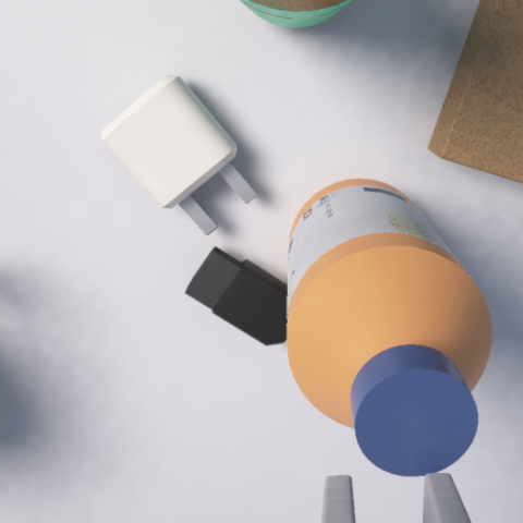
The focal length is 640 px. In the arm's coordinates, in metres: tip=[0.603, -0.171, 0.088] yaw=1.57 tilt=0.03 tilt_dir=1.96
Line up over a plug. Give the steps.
Plug: pixel (242, 296)
Where the gripper would land: (371, 430)
Gap right in the image ≈ -0.045 m
Gap up in the image ≈ 0.004 m
Image right, in the arm's axes = (cos(yaw), sin(yaw)) = (cos(1.57), sin(1.57)) = (0.001, 1.000)
Image up, in the arm's axes = (-sin(yaw), cos(yaw)) = (-1.000, 0.001)
Move = gap right * image right + gap up * image up = -0.045 * (0.001, 1.000) + 0.004 * (-1.000, 0.001) = (-0.004, -0.045) m
Target = tip + move = (0.603, -0.171) + (-0.004, -0.045) = (0.599, -0.216) m
Length of the move = sqrt((-0.004)^2 + (-0.045)^2) = 0.045 m
Lined up before moving (within 0.02 m)? 0.045 >= 0.02, so no
